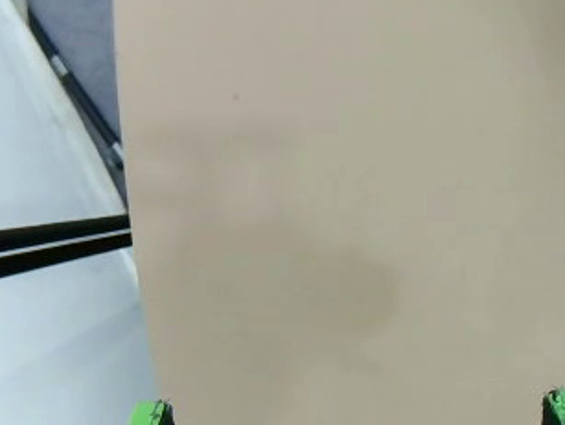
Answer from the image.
Assess if point column 6, row 11 is at a larger distance from the camera than point column 398, row 225. True or false? -> True.
Of point column 48, row 402 and point column 322, row 203, which has the smaller depth? -> Point column 322, row 203.
What distance separates point column 444, row 107 from the camera? Roughly is fine. -> 0.38 meters.
what is distance of point column 376, row 297 to the camera
Roughly is fine. -> 0.40 meters.
